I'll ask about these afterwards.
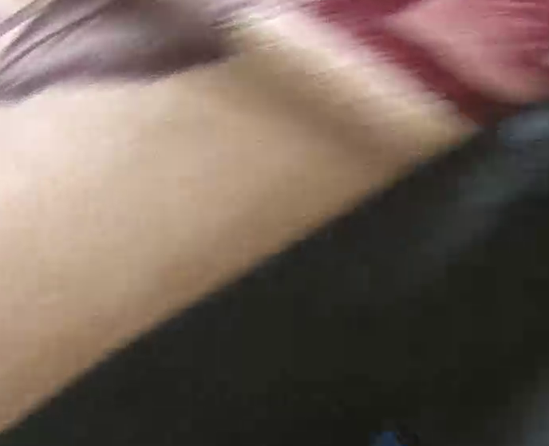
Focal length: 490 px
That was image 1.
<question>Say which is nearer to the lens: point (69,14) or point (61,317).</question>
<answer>point (61,317)</answer>
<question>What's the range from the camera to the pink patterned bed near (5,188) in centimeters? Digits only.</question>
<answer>27.3</answer>
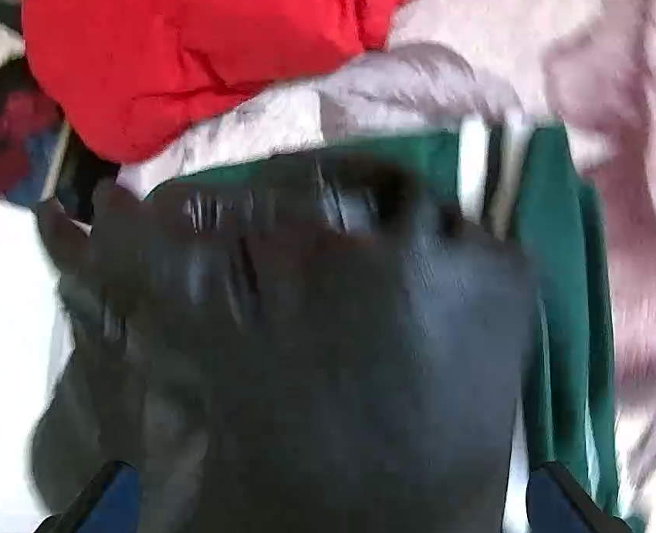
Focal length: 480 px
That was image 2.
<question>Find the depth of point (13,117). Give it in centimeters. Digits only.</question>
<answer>119.7</answer>
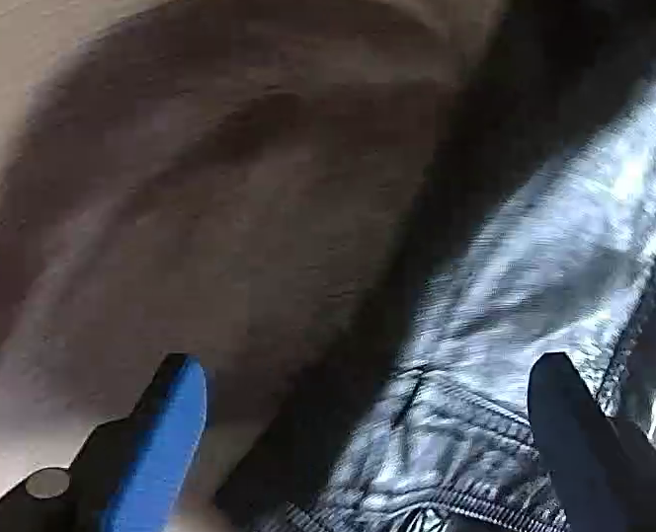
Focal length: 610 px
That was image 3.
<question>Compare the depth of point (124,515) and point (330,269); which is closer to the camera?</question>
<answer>point (124,515)</answer>
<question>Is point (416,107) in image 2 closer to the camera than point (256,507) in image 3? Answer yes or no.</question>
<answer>No.</answer>
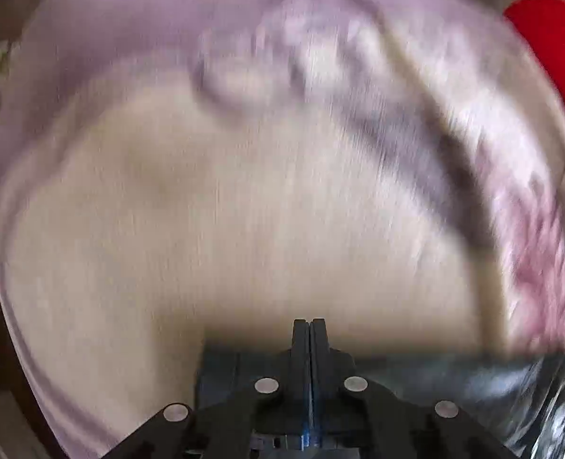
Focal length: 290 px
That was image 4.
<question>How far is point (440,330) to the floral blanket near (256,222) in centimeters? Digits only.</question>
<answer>19.0</answer>
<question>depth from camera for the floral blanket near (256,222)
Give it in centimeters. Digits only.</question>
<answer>20.1</answer>
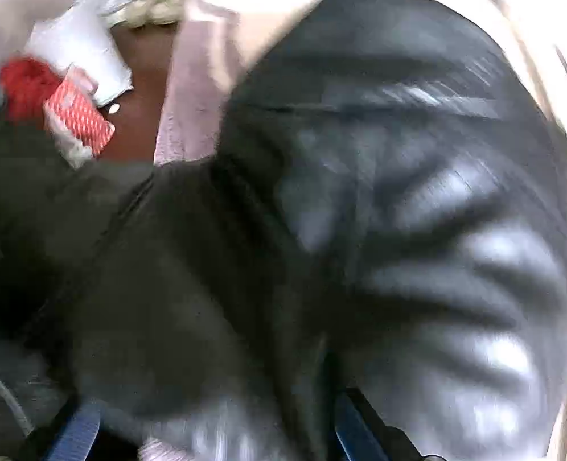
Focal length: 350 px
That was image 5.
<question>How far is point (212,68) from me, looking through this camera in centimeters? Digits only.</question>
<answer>33.3</answer>
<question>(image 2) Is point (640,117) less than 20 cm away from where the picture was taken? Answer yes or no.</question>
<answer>No.</answer>
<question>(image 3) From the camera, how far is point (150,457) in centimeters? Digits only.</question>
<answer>8.7</answer>
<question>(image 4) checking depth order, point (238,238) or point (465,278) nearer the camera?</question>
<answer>point (238,238)</answer>
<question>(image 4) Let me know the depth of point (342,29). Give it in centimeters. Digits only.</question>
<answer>28.0</answer>
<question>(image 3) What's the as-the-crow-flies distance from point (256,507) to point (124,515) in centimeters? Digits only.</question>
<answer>9.4</answer>
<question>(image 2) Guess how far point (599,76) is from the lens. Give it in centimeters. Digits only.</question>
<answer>26.5</answer>
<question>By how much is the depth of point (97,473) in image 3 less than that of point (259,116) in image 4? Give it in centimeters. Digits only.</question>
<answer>14.4</answer>
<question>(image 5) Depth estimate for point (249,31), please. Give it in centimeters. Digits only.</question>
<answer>34.7</answer>
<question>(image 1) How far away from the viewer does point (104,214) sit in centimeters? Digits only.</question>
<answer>25.8</answer>
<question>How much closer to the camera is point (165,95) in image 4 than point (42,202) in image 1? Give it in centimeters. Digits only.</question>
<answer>6.0</answer>
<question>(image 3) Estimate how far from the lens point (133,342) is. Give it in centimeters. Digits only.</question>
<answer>14.4</answer>
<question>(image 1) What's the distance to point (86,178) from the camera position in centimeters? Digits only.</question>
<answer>26.7</answer>
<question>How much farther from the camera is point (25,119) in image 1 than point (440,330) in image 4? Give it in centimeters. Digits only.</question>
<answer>6.6</answer>
